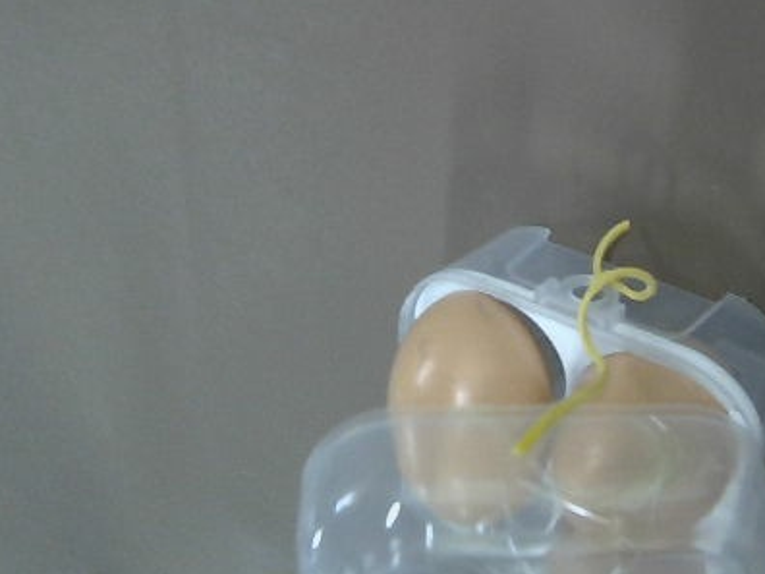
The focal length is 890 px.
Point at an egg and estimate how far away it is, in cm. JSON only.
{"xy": [468, 364], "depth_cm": 21.9}
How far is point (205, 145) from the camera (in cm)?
32.9
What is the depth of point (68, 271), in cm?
42.3
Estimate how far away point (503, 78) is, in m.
0.245
